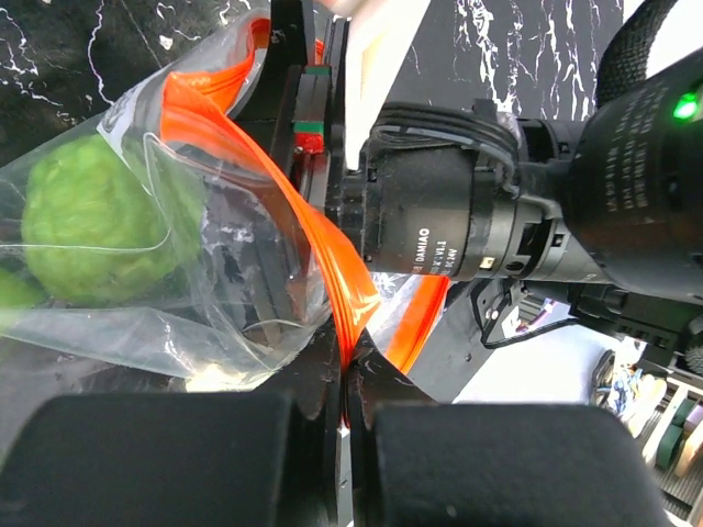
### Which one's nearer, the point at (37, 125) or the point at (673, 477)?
Going with the point at (37, 125).

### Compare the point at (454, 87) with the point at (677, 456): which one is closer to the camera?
The point at (454, 87) is the nearer one.

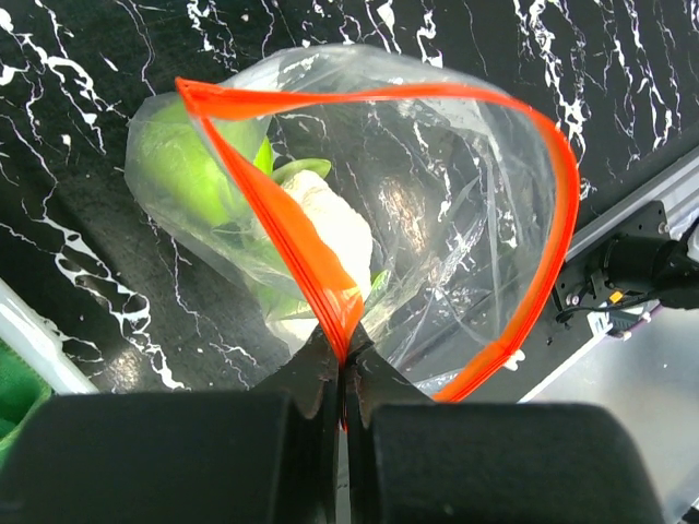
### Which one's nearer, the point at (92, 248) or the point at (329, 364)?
Going with the point at (329, 364).

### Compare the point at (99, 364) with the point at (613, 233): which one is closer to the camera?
The point at (99, 364) is the nearer one.

